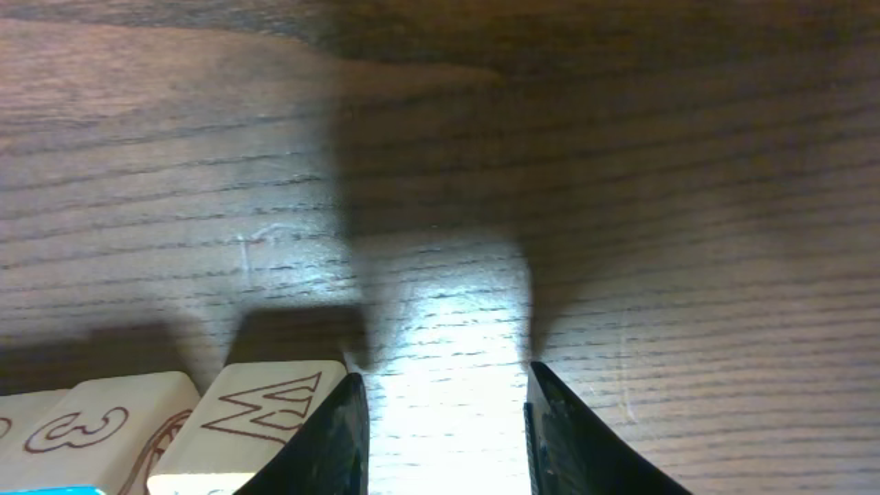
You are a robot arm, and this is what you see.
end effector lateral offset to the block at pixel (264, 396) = left: 0.04 m
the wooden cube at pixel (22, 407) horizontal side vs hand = left
